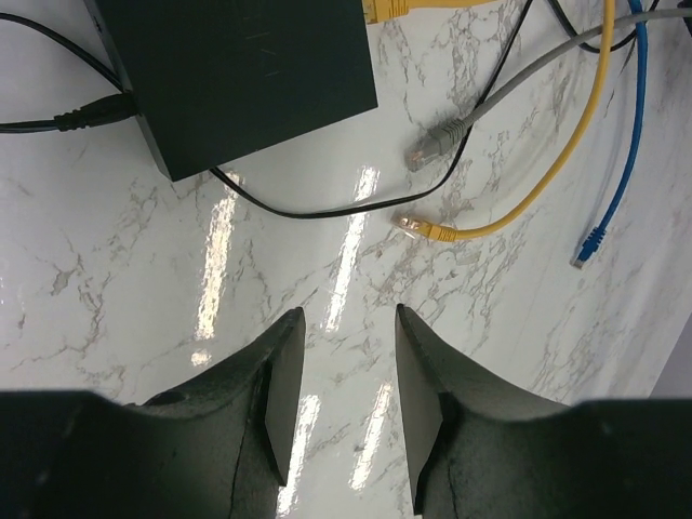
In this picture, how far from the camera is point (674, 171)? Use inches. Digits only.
18
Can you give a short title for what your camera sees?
Black box and loose cables on marble
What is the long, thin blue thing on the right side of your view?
A blue network cable
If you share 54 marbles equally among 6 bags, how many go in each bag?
Each bag gets 9 marbles.
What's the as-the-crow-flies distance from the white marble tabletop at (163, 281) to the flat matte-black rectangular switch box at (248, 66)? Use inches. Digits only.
4
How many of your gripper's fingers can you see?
I can see two of my gripper's fingers.
